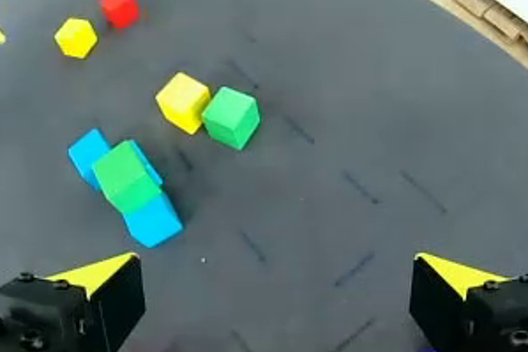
If a wiper moved rightward across the whole photo, which would it pass later, the small yellow cube @ (x=76, y=39) or the green cube @ (x=230, y=115)? The green cube
If you reflected this image in a mirror held along its bottom edge, would the reflection show the small yellow cube @ (x=76, y=39) to the right or left of the green cube @ (x=230, y=115)? Left
